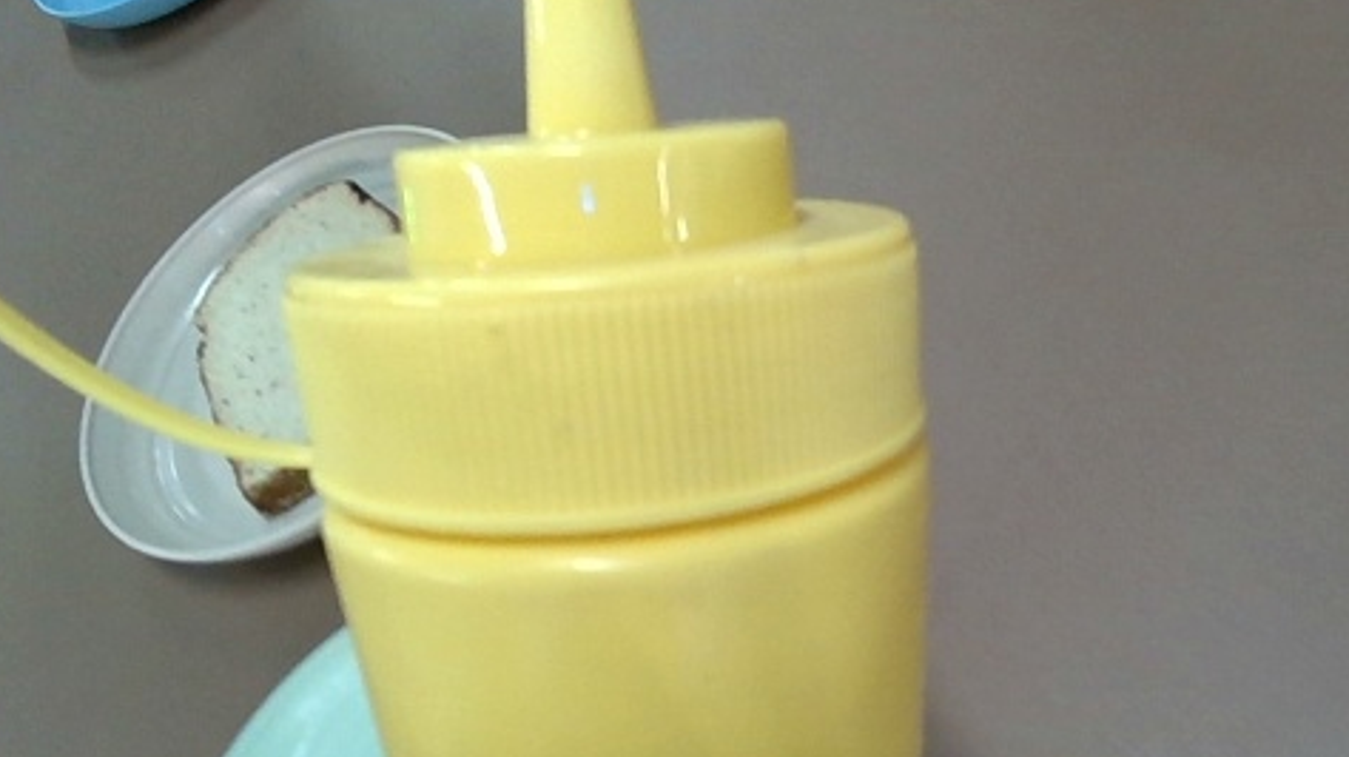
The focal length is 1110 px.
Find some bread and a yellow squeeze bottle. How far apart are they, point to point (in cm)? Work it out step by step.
Bread: pixel (246, 354), depth ≈ 43.6 cm
Yellow squeeze bottle: pixel (619, 416), depth ≈ 8.2 cm
Offset across the image ≈ 21.0 cm
Depth offset = 43.6 − 8.2 = 35.4 cm
Straight-line distance = √(offset across the image² + depth offset²) = √(21.0² + 35.4²) = 41.2 cm
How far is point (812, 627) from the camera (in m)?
0.094
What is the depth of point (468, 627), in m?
0.089
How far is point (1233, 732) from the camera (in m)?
0.262
